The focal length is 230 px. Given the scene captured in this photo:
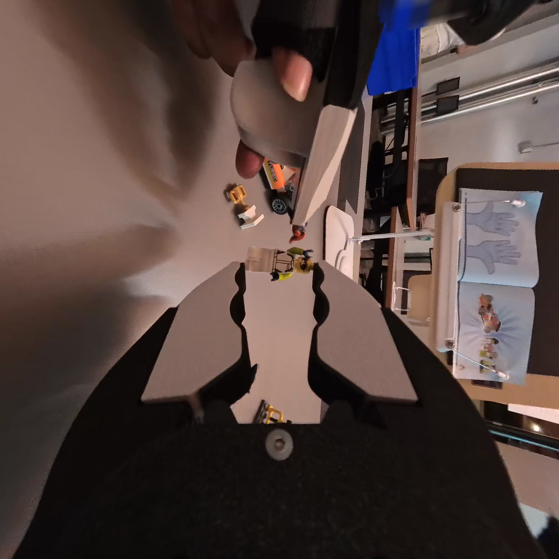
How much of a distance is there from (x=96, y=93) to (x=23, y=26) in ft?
0.085

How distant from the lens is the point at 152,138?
136 millimetres

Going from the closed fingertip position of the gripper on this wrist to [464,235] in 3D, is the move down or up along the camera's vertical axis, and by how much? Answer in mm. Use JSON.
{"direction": "up", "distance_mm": 53}

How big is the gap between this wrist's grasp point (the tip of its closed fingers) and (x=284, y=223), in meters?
0.133

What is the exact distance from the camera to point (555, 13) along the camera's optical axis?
3238 millimetres

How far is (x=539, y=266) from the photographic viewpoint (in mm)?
323

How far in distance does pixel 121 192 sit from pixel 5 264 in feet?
0.185

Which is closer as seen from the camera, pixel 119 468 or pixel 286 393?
pixel 119 468

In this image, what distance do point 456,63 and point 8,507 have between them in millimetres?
5801

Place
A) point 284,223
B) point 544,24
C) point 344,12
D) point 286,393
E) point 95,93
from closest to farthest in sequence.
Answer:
point 344,12
point 95,93
point 284,223
point 286,393
point 544,24

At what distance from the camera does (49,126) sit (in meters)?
0.099

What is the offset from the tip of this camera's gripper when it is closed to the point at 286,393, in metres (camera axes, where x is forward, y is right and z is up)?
(0.145, 0.009, -0.148)

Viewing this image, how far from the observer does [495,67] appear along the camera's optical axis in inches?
144.27

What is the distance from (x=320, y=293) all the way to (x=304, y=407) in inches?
11.56

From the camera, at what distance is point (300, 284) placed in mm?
306

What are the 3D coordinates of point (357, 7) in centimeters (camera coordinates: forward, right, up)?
(8.6, 2.9, 10.0)

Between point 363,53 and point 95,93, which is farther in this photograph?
point 95,93

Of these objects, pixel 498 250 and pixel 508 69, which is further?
pixel 508 69

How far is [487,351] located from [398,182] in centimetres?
161.5

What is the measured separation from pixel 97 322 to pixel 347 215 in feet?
1.437

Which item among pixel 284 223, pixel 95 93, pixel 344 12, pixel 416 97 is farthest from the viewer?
pixel 416 97

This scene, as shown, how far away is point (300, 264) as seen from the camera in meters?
0.137

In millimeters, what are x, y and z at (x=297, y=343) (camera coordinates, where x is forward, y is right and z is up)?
(309, 24, -85)

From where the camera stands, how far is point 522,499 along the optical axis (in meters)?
3.229

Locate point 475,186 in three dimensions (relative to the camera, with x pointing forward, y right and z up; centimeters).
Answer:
(34.0, 28.5, 13.5)

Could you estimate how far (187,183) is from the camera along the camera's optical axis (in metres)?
0.157

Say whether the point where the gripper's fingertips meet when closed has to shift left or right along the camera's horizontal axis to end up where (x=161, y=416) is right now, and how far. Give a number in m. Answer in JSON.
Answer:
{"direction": "left", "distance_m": 0.029}
